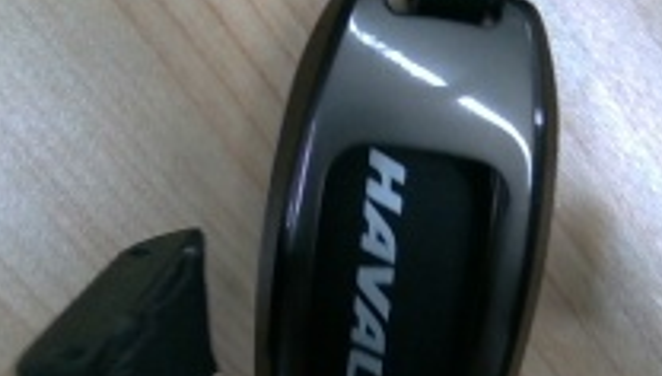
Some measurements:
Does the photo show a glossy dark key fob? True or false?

true

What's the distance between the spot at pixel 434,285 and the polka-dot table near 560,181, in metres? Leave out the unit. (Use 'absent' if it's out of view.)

absent

